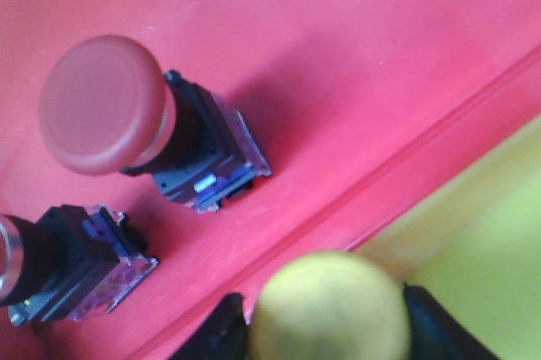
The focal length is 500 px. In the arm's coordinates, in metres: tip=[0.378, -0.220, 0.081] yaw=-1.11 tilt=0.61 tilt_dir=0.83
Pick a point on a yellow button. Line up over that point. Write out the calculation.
Yellow button: pixel (328, 337)
Where the gripper would land: (332, 330)
Offset right in the image: about 0.004 m
Offset up in the image: about -0.001 m
Image right, in the arm's axes = (cos(yaw), sin(yaw)) = (cos(-1.11), sin(-1.11)) = (0.445, -0.896)
Image up, in the arm's axes = (-sin(yaw), cos(yaw)) = (0.896, 0.445)
Move = offset right * image right + offset up * image up = 0.004 * (0.445, -0.896) + (-0.001) * (0.896, 0.445) = (0.001, -0.004) m
Target = tip + move = (0.378, -0.220) + (0.001, -0.004) = (0.379, -0.224) m
Length of the move = sqrt(0.001^2 + (-0.004)^2) = 0.004 m
Already lined up (within 0.02 m)? 0.004 < 0.02, so yes
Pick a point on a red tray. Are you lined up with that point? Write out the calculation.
Red tray: pixel (303, 65)
Where the gripper would land: (332, 330)
Offset right in the image: about -0.024 m
Offset up in the image: about 0.099 m
Image right, in the arm's axes = (cos(yaw), sin(yaw)) = (cos(-1.11), sin(-1.11)) = (0.445, -0.896)
Image up, in the arm's axes = (-sin(yaw), cos(yaw)) = (0.896, 0.445)
Move = offset right * image right + offset up * image up = -0.024 * (0.445, -0.896) + 0.099 * (0.896, 0.445) = (0.078, 0.066) m
Target = tip + move = (0.378, -0.220) + (0.078, 0.066) = (0.456, -0.154) m
Length of the move = sqrt(0.078^2 + 0.066^2) = 0.102 m
Lined up (within 0.02 m)? 0.102 >= 0.02, so no
